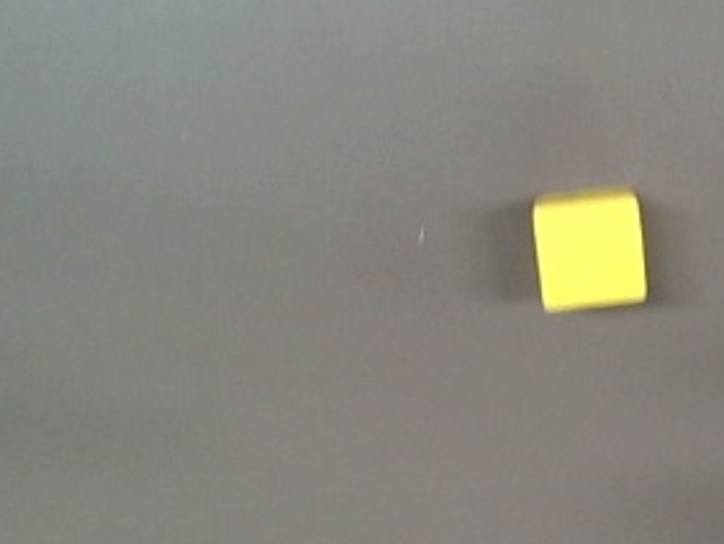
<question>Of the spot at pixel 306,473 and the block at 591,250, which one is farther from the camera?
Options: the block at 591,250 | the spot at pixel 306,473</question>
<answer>the spot at pixel 306,473</answer>
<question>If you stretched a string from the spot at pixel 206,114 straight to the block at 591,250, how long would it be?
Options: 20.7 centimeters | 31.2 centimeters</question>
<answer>20.7 centimeters</answer>
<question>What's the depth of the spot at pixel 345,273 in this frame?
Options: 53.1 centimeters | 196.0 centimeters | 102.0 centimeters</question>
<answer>53.1 centimeters</answer>
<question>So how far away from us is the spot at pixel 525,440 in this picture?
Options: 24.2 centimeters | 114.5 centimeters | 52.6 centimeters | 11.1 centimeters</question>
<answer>52.6 centimeters</answer>
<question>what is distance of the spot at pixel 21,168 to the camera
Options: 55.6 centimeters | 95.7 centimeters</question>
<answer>55.6 centimeters</answer>
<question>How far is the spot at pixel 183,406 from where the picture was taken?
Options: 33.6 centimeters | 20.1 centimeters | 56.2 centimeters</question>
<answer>56.2 centimeters</answer>
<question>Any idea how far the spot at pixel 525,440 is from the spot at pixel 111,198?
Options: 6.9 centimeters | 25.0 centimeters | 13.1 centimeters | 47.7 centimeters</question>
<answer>25.0 centimeters</answer>
